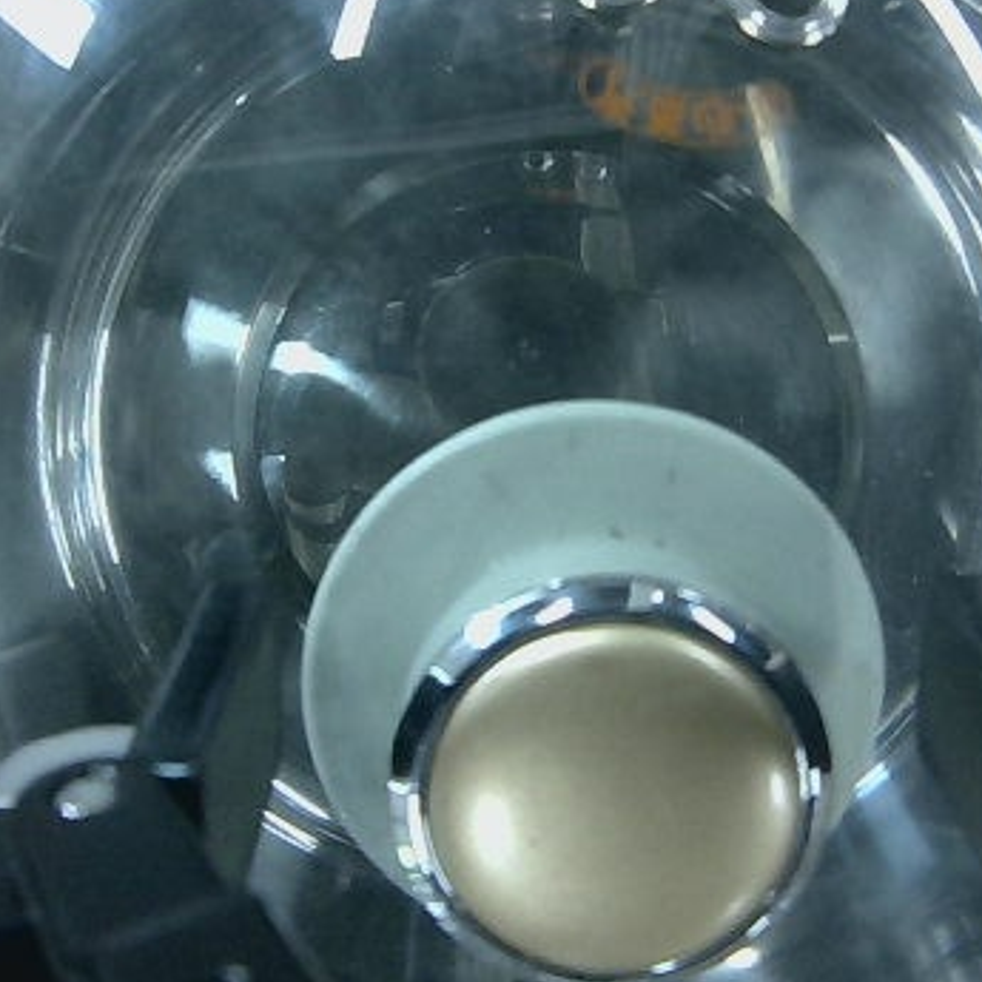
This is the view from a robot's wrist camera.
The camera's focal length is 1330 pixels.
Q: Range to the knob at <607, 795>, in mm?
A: 130 millimeters.
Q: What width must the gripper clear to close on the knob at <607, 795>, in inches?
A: 1.5 inches.
